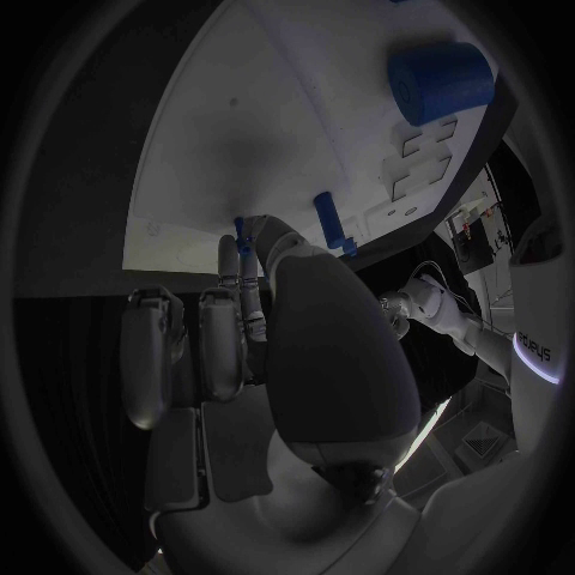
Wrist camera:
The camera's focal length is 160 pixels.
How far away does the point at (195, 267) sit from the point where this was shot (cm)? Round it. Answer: 21 centimetres
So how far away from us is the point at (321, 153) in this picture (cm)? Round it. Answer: 9 centimetres
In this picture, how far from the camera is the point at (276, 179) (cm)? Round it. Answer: 10 centimetres
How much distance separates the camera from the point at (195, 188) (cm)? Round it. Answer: 8 centimetres
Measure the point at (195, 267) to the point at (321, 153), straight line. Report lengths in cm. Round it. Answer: 20 centimetres
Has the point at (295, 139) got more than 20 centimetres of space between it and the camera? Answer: nope
